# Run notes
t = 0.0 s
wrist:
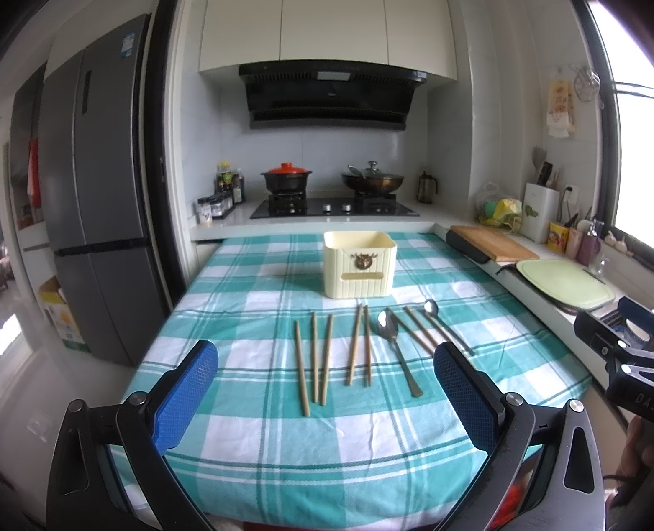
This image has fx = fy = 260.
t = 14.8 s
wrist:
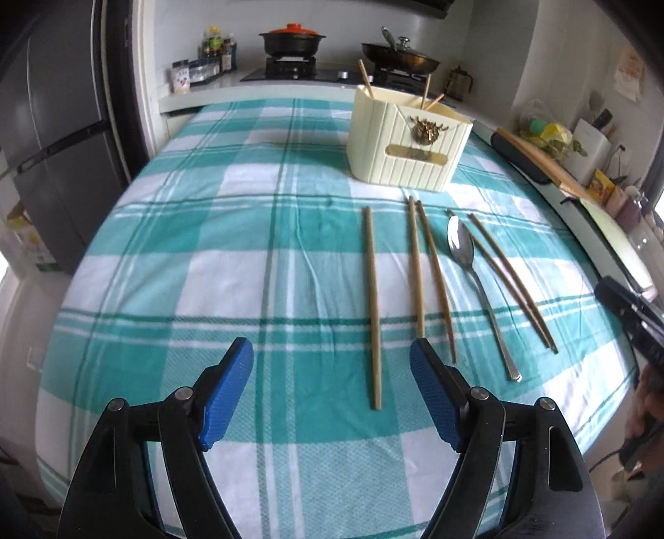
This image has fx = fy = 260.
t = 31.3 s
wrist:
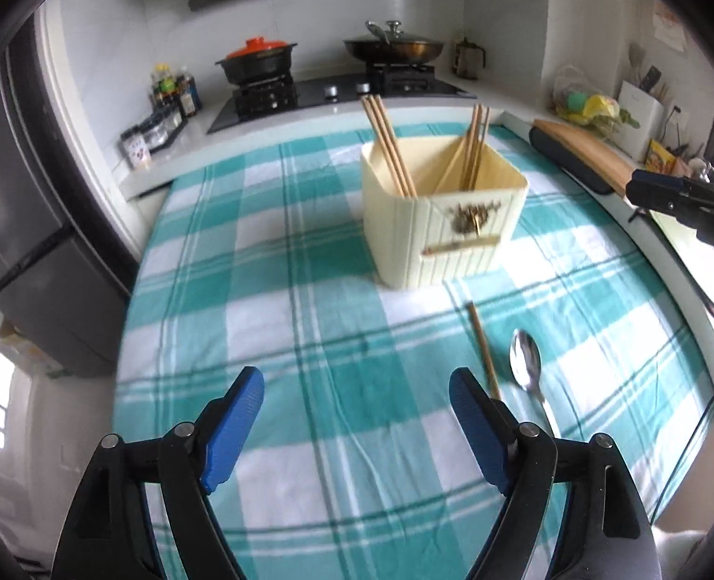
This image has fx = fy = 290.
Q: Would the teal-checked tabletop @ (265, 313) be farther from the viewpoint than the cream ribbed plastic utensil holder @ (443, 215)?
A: Yep
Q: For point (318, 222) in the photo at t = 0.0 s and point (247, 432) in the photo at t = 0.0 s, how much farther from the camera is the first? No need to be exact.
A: Roughly 0.72 metres
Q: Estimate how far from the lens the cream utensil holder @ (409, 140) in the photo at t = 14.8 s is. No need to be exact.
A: Roughly 0.30 metres
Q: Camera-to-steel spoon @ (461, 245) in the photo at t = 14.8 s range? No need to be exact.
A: Roughly 0.27 metres
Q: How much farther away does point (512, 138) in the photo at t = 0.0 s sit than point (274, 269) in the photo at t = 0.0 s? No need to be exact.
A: Roughly 0.14 metres
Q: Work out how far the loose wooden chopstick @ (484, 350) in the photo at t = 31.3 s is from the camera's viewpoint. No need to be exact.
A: Roughly 0.27 metres
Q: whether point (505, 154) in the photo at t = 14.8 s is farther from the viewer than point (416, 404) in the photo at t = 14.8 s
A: Yep
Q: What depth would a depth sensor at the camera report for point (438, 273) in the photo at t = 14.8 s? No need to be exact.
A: Roughly 0.25 metres
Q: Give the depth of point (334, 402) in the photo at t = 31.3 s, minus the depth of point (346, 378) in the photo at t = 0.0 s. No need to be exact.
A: -0.13 metres
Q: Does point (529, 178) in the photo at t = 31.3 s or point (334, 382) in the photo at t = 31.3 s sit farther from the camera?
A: Point (529, 178) in the photo at t = 31.3 s
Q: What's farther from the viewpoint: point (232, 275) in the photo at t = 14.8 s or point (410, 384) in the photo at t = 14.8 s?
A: Point (232, 275) in the photo at t = 14.8 s
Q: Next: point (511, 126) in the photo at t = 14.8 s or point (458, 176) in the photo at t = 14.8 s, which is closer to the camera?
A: Point (458, 176) in the photo at t = 14.8 s
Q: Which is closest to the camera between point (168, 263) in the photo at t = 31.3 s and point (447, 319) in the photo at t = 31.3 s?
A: Point (447, 319) in the photo at t = 31.3 s
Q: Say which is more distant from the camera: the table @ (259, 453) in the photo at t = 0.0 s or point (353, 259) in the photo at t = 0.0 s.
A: Point (353, 259) in the photo at t = 0.0 s
